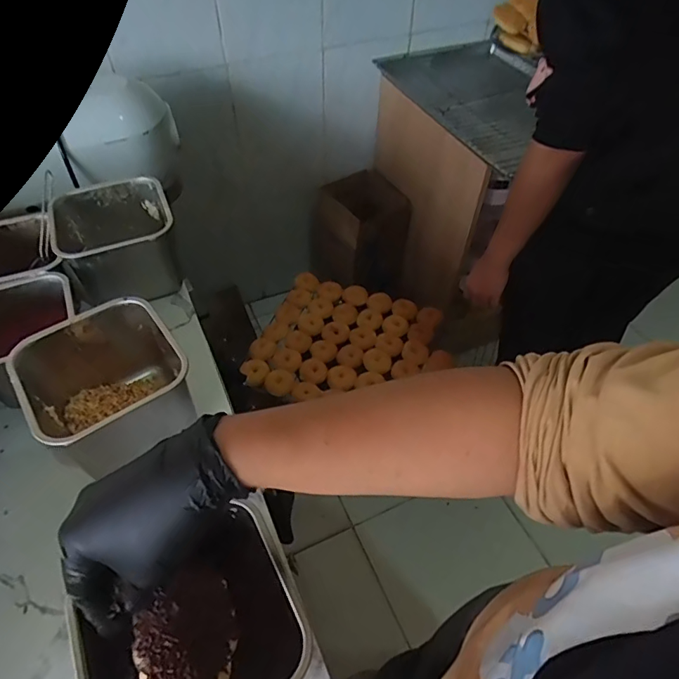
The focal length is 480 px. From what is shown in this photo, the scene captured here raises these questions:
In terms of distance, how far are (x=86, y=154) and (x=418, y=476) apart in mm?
870

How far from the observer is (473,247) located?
1401 millimetres

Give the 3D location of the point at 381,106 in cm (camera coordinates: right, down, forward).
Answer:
(11.8, -66.0, 137.1)

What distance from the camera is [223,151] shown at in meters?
1.293

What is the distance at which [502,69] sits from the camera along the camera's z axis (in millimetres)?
1449

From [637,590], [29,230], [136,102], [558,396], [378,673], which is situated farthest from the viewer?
[378,673]

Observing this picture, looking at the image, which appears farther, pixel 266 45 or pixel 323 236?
pixel 323 236

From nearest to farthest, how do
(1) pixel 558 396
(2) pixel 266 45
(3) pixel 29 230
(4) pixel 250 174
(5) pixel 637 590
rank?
(5) pixel 637 590
(1) pixel 558 396
(3) pixel 29 230
(2) pixel 266 45
(4) pixel 250 174

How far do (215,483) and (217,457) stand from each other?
1.2 cm

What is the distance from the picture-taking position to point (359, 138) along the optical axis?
1.426 meters

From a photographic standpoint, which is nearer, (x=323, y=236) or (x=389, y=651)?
(x=389, y=651)

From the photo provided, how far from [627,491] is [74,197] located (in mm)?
670

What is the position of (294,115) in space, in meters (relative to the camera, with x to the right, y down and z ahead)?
(-0.124, -0.620, 1.339)

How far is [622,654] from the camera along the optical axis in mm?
168

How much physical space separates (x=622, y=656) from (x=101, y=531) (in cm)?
23.2

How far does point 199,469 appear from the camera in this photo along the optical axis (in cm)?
23.5

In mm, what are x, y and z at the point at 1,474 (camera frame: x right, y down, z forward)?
(-344, 138, 493)

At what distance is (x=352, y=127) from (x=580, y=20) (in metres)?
0.942

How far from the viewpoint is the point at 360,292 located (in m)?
1.397

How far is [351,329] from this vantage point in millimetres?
1303

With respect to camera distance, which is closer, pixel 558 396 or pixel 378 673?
pixel 558 396

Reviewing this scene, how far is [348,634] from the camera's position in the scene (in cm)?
111.7

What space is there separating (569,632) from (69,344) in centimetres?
48.1
